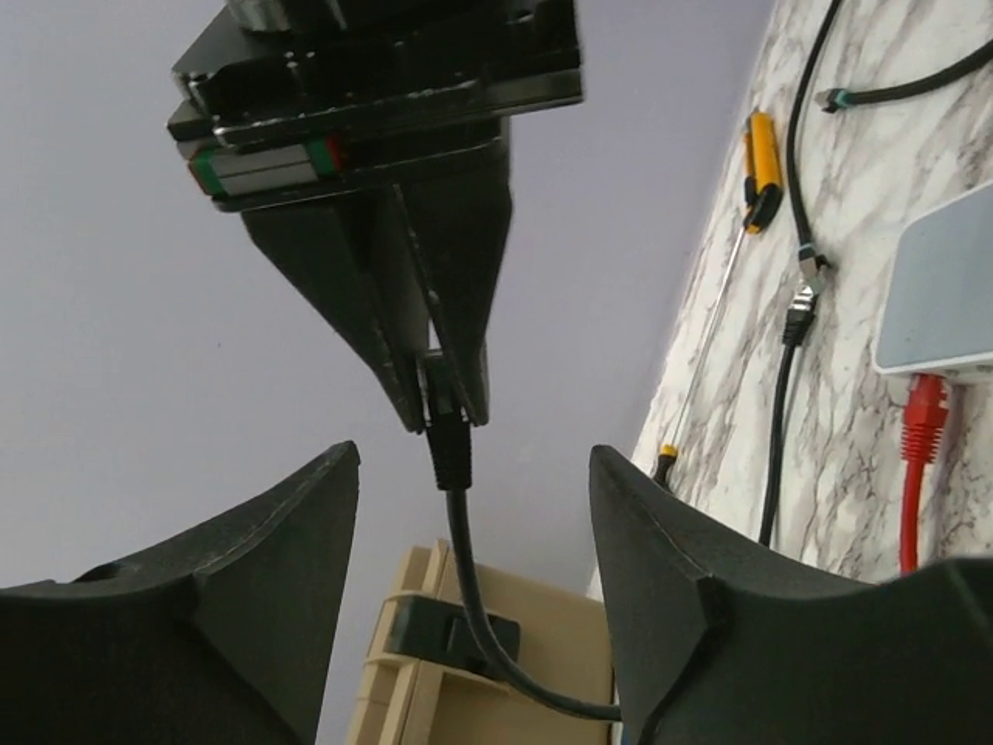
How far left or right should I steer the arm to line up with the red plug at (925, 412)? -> Right 16.8 centimetres.
